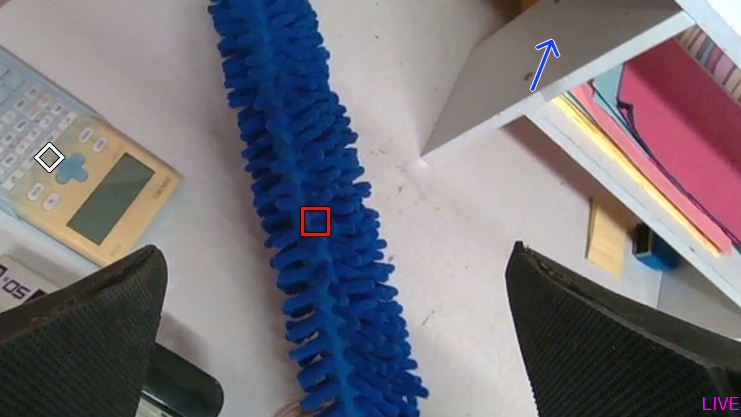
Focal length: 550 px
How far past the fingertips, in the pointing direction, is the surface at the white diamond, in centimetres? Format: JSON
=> {"estimate_cm": 14.8}
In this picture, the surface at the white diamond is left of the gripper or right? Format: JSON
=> {"estimate": "left"}
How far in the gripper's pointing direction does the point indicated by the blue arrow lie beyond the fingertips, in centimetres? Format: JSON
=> {"estimate_cm": 26.6}
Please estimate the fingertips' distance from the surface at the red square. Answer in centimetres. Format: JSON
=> {"estimate_cm": 18.1}
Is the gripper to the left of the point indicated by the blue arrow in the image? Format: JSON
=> {"estimate": true}
